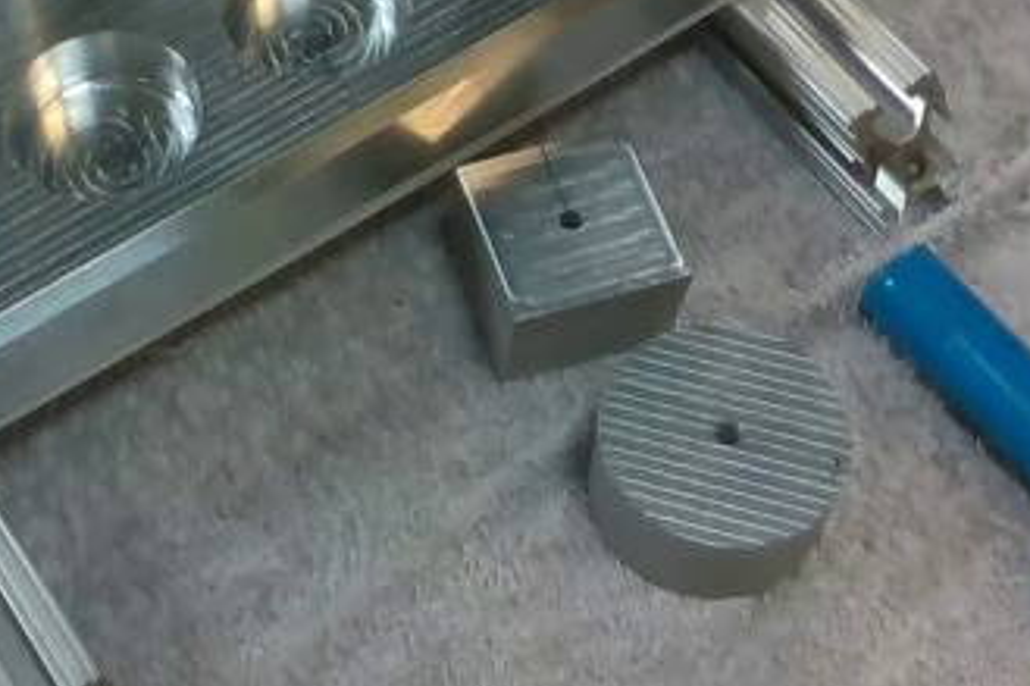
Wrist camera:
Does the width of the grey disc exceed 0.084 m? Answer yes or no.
No
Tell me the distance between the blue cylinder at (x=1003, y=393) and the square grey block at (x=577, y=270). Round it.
Roughly 0.09 m
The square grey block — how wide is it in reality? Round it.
Roughly 0.04 m
